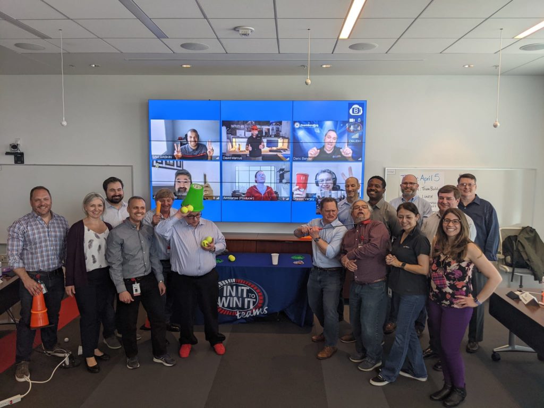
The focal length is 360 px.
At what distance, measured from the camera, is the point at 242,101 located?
521 centimetres

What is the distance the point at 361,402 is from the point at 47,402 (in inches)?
93.8

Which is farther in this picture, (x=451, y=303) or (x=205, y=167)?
(x=205, y=167)

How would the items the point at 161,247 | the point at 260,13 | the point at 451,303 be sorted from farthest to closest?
1. the point at 161,247
2. the point at 260,13
3. the point at 451,303

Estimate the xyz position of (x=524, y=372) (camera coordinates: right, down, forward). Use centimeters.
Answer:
(222, 148, 320)

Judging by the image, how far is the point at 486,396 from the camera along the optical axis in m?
2.85

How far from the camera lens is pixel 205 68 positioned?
4.95 meters

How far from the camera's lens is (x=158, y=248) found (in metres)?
3.51

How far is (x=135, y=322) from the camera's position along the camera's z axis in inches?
126

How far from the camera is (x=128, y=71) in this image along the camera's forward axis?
207 inches

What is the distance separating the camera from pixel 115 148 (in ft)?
18.2

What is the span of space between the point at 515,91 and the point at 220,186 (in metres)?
4.44

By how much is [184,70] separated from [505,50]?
3964mm

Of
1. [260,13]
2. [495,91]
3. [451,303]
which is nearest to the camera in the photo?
[451,303]

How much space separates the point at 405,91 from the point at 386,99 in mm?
284

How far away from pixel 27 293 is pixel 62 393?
0.87 m

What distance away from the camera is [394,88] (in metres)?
5.30

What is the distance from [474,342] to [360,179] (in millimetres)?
2485

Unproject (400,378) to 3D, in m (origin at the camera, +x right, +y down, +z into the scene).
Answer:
(1.08, 1.47, 3.06)

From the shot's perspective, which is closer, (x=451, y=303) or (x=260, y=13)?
(x=451, y=303)

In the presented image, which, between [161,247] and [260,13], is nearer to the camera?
[260,13]

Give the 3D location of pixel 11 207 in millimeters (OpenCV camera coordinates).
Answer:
(-4007, 61, 5594)

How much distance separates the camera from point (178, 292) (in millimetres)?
3363
